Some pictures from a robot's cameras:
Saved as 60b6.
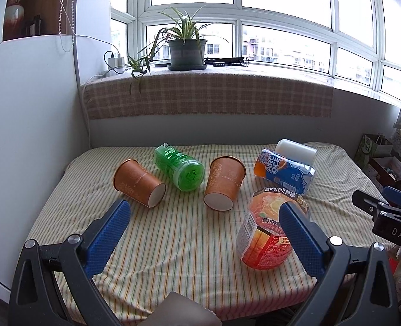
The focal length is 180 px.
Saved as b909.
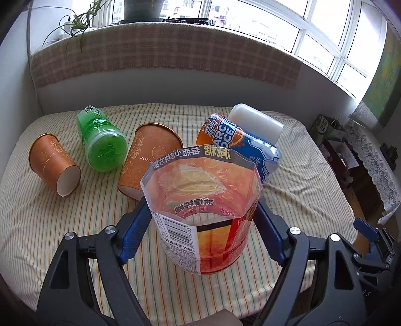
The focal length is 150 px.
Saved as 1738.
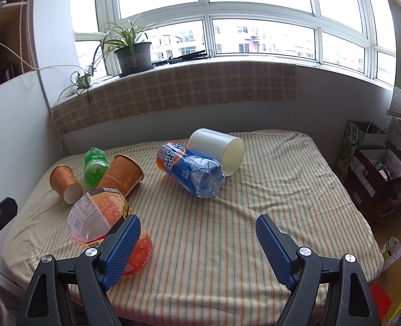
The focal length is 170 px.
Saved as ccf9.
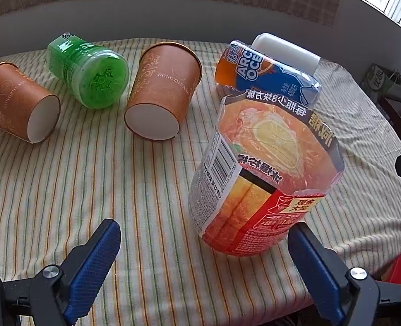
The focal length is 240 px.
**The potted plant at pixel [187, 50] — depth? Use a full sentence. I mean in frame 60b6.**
Along the camera's viewing axis, the potted plant at pixel [187, 50] is 52.5 cm out.

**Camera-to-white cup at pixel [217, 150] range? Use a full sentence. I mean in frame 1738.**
The camera depth at the white cup at pixel [217, 150] is 28.6 cm.

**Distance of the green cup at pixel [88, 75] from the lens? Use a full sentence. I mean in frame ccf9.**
The green cup at pixel [88, 75] appears at a camera distance of 19.9 cm.

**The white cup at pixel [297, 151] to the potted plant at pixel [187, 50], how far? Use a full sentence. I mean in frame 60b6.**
The vector from the white cup at pixel [297, 151] to the potted plant at pixel [187, 50] has a length of 47.2 cm.

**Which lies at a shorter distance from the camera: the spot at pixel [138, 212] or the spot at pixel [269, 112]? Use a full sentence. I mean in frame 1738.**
Between the spot at pixel [138, 212] and the spot at pixel [269, 112], the lens is nearest to the spot at pixel [138, 212].

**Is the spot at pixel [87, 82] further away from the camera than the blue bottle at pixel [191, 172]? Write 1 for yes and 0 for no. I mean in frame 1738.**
1

